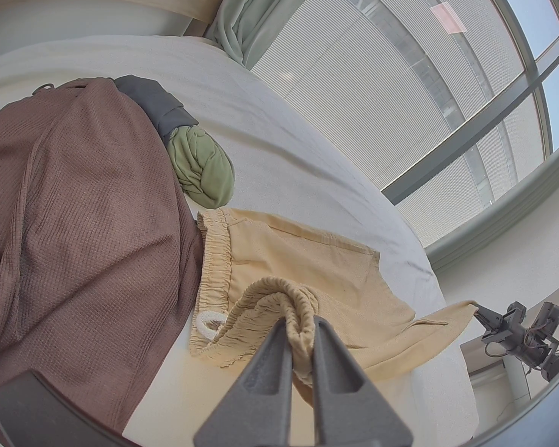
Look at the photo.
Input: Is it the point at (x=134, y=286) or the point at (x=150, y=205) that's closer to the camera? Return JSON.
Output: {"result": "point at (x=134, y=286)"}
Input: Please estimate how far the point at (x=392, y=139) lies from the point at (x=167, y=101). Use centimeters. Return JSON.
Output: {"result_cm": 134.3}
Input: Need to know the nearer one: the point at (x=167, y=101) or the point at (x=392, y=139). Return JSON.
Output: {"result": "point at (x=167, y=101)"}
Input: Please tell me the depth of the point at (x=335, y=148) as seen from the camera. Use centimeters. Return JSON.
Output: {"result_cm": 102.0}
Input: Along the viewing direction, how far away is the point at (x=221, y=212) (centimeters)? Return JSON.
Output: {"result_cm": 24.0}
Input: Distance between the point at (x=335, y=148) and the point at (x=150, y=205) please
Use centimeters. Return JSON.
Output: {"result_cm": 103.1}
